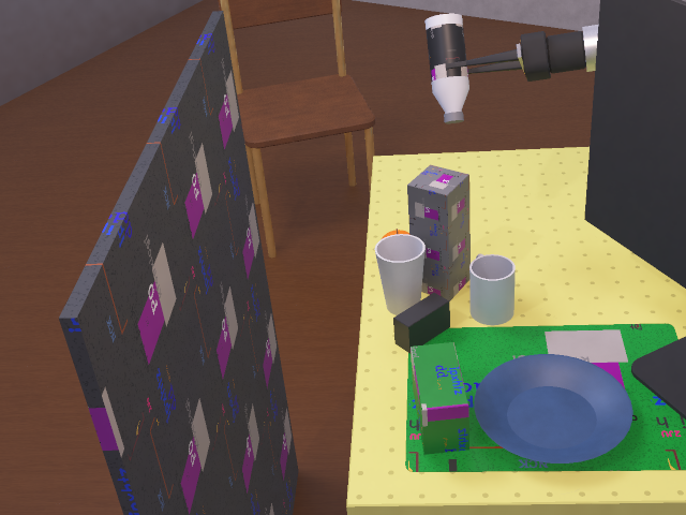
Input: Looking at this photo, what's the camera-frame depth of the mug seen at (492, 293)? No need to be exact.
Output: Approximately 1.4 meters
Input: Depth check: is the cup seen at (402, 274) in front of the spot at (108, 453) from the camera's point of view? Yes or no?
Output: No
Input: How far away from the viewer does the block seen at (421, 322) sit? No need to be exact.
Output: Approximately 1.4 meters
